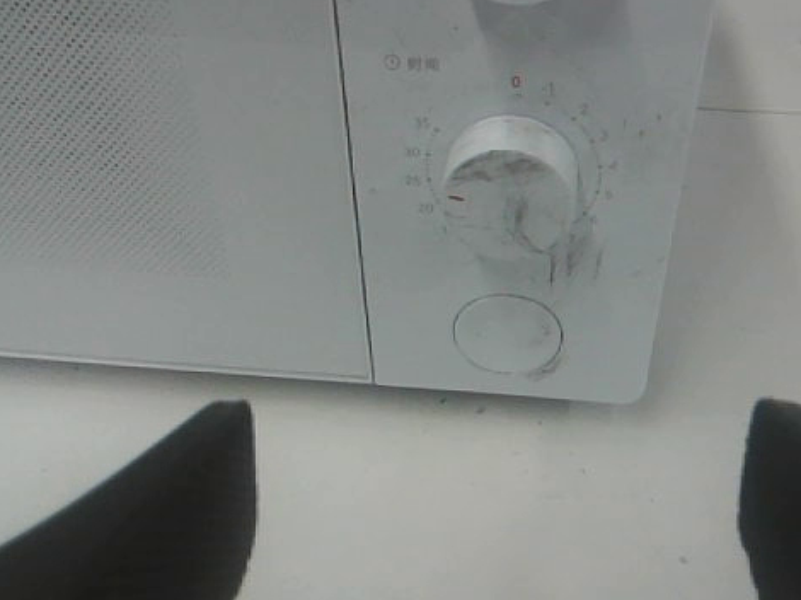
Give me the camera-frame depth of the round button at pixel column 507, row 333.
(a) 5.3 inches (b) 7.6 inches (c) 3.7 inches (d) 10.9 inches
d
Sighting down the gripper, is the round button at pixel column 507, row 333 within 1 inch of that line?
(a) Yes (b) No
b
